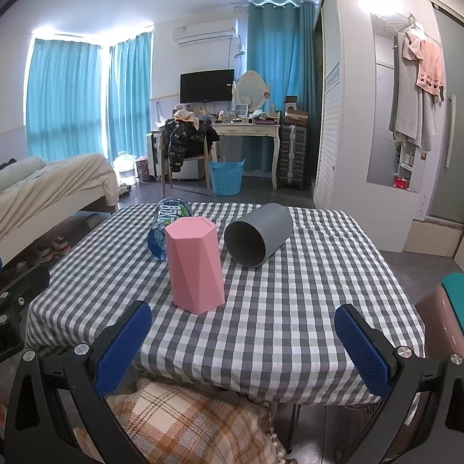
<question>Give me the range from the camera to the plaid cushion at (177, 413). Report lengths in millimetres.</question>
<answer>I'd say 149 millimetres.</answer>
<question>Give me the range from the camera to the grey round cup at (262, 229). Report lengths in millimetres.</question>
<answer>I'd say 286 millimetres.</answer>
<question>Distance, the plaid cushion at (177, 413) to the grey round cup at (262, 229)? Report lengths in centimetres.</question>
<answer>It's about 23.6 centimetres.</answer>
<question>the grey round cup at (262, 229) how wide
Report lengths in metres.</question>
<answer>0.065 metres wide.</answer>
